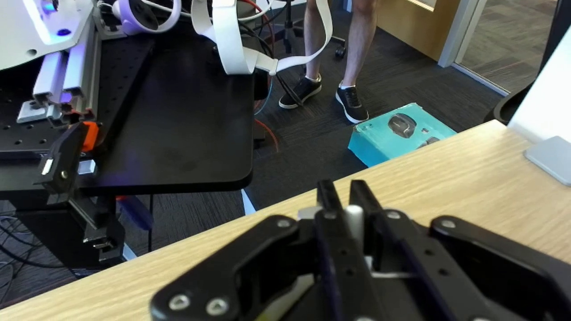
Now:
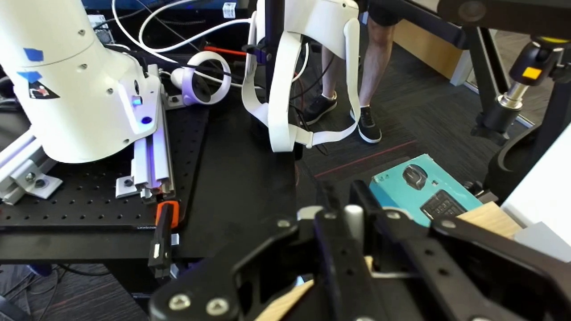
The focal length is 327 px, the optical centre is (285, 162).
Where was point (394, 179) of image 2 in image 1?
[379, 129]
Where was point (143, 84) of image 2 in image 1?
[67, 2]
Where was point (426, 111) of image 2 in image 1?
[414, 92]
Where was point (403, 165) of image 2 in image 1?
[389, 114]
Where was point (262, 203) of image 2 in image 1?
[210, 128]
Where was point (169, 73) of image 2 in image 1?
[111, 5]
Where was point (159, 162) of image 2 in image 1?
[71, 73]
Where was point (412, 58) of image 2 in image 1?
[398, 42]
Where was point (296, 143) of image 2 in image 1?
[257, 69]
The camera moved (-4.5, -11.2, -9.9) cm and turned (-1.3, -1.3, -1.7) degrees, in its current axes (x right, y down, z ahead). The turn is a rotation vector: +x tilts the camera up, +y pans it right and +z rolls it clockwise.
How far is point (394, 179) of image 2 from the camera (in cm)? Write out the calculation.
In image 1: (379, 129)
Lens distortion: small
Without the rotation = (379, 129) rotated by (1.3, 1.3, 1.7) degrees = (388, 124)
Disparity in y = 124 - 179 = -55 px
Pixels from centre = 124 - 162 = -38 px
Depth = (focal length · move down - pixels from centre · move ahead) / disparity = (327 · (-11.2) - (-38) · (-9.9)) / (-55) = (-3662.4 - 376.2) / (-55) = -4038.6 / (-55) = 73.4 cm
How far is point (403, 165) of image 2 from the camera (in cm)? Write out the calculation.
In image 1: (389, 114)
Lens distortion: small
Without the rotation = (389, 114) rotated by (1.3, 1.3, 1.7) degrees = (399, 109)
Disparity in y = 109 - 165 = -56 px
Pixels from centre = 109 - 162 = -53 px
Depth = (focal length · move down - pixels from centre · move ahead) / disparity = (327 · (-11.2) - (-53) · (-9.9)) / (-56) = (-3662.4 - 524.7) / (-56) = -4187.1 / (-56) = 74.8 cm
